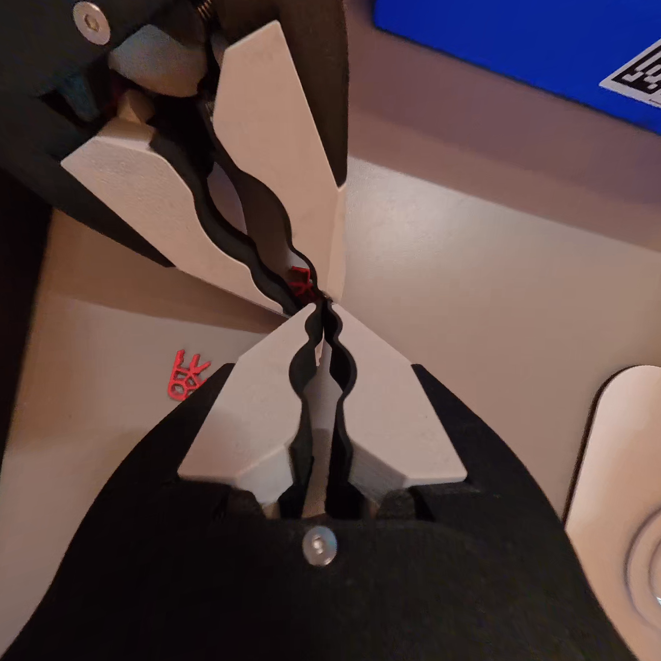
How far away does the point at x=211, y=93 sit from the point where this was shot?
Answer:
102 mm
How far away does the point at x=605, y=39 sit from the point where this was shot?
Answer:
133 mm
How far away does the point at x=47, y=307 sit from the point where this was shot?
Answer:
143 mm
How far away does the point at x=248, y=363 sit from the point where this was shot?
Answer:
94 mm
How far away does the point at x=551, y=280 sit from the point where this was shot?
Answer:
175 mm
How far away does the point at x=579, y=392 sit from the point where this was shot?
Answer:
181 mm
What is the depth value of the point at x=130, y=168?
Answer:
82 mm
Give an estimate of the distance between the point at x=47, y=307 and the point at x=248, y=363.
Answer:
124 mm
